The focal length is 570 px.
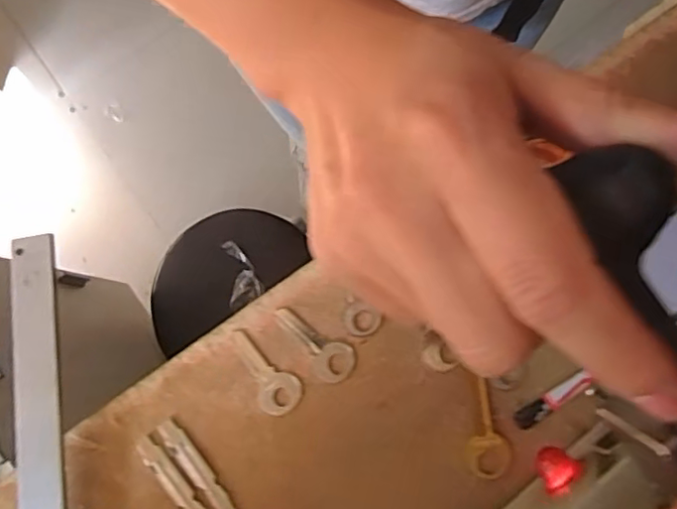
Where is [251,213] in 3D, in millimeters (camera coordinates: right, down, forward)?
(-146, -75, 960)

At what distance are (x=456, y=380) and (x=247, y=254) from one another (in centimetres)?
69.3

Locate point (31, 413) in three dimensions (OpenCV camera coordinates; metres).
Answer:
(-0.128, 0.063, 0.252)

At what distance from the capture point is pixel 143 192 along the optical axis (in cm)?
119.4

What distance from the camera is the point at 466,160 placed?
117mm

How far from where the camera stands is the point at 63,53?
122.9 cm

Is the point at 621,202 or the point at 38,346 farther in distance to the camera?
the point at 38,346

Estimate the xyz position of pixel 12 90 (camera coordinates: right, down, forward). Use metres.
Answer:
(-0.722, -0.370, 1.240)

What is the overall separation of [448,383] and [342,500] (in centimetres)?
6.6

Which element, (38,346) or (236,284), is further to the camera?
(236,284)

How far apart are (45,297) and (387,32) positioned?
19.4 centimetres

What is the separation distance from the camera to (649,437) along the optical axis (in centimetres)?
13.5

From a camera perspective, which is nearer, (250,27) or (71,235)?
(250,27)

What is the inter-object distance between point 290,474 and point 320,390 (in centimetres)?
3.6

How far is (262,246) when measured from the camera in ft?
3.050

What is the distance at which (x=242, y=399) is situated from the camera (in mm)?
266

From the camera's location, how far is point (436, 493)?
25.4cm

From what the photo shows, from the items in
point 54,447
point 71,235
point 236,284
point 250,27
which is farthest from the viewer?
point 71,235

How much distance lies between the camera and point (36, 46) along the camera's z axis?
1.239 metres

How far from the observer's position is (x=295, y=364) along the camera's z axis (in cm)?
26.6

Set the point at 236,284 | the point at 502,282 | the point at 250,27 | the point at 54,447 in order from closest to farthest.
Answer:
1. the point at 502,282
2. the point at 250,27
3. the point at 54,447
4. the point at 236,284

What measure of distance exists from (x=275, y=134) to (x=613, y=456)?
1.077 m

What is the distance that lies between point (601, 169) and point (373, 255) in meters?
0.056
